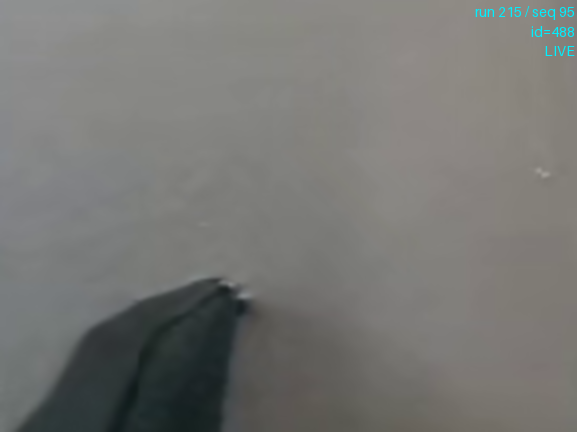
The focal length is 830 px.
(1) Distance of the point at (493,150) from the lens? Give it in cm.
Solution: 11.0
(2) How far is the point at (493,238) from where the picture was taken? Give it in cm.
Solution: 10.4
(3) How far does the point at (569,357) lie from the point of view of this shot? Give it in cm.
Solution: 9.7
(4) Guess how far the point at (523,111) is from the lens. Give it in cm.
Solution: 11.1
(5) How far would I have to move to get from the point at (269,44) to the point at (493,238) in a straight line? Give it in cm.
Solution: 4.3
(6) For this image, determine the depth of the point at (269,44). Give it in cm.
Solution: 12.1
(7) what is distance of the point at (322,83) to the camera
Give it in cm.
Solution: 11.8
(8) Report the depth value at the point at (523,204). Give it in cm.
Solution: 10.6
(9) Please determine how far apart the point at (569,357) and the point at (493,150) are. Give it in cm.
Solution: 3.0
